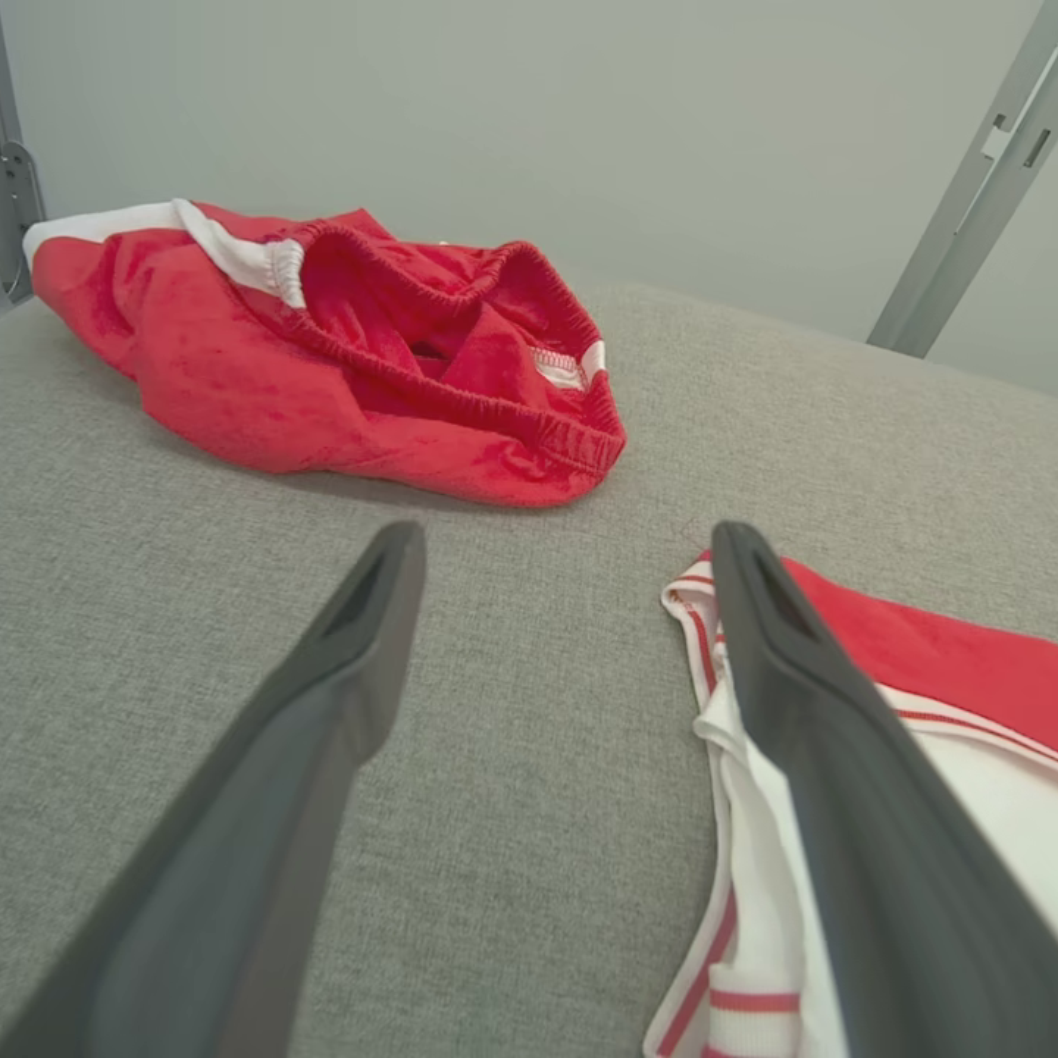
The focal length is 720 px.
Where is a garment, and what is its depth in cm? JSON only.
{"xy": [332, 347], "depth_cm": 26.5}
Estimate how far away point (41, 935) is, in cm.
16.3
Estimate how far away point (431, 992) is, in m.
0.172
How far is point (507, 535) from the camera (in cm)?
26.7
